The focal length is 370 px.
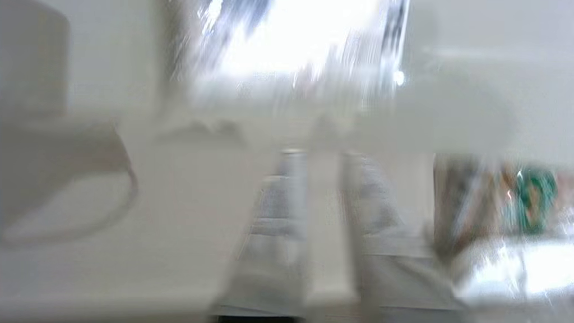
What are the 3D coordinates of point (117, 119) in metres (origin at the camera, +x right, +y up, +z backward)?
(-0.170, 0.042, -0.369)

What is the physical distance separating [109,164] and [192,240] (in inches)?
4.89

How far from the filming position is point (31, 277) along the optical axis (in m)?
0.37

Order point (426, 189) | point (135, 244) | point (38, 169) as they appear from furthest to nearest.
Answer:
1. point (426, 189)
2. point (135, 244)
3. point (38, 169)

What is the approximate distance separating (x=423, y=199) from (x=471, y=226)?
2.96 inches

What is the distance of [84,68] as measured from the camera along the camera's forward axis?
0.35 meters

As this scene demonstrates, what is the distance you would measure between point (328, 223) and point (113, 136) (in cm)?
26.5

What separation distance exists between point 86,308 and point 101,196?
0.13m

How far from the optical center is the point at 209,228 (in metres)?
0.42

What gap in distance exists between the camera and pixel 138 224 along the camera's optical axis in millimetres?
398

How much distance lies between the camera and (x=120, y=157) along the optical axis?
378mm

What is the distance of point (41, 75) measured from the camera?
0.34 metres

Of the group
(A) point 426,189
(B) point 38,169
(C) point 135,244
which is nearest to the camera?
(B) point 38,169

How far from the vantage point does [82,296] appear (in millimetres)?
395

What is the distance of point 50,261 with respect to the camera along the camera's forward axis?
37.6 centimetres

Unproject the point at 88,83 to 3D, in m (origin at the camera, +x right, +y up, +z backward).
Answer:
(-0.191, 0.075, -0.353)

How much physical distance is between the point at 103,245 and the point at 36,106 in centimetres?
15.5

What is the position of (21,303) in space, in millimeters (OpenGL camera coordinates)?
(-282, -151, -377)

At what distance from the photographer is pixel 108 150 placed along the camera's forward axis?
37.2 centimetres

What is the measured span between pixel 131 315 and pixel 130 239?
94mm

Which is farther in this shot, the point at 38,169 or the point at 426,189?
the point at 426,189

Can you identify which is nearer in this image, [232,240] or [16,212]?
[16,212]

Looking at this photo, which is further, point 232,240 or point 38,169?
point 232,240
